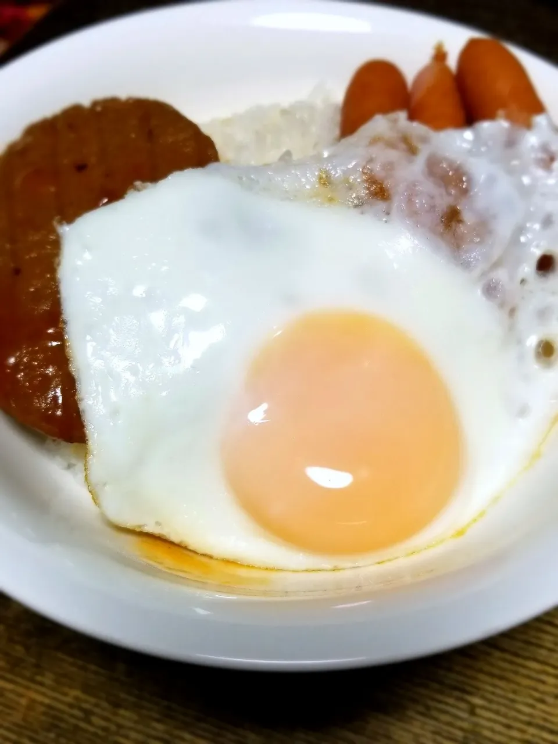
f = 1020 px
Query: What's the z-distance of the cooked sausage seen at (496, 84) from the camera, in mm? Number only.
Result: 238
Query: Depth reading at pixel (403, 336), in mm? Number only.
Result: 205
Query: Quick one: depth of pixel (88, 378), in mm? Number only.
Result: 199
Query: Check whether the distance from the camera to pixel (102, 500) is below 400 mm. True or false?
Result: true
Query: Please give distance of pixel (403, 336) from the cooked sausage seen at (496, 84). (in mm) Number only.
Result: 73
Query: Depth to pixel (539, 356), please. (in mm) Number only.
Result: 208
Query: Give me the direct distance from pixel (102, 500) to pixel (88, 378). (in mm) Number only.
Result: 24
